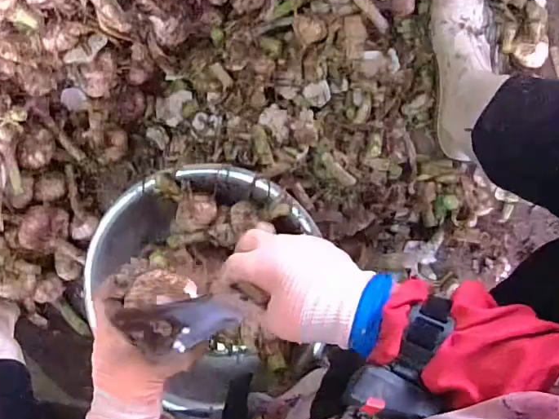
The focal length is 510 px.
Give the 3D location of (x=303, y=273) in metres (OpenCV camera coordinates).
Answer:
(0.018, 0.048, 0.381)

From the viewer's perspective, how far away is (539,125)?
399mm

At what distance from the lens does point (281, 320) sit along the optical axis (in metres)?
0.38

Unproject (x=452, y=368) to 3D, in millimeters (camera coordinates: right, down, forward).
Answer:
(123, 115, 330)

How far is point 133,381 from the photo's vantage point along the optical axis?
362 millimetres

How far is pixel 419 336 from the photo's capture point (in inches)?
13.71

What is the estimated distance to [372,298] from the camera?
14.45 inches

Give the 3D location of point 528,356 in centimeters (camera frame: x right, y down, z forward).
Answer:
(17.8, 11.1, 32.0)

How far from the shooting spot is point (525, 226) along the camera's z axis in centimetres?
70.2

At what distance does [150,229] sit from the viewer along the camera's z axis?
27.65 inches

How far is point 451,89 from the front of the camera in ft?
1.95

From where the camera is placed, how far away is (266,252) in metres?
0.40
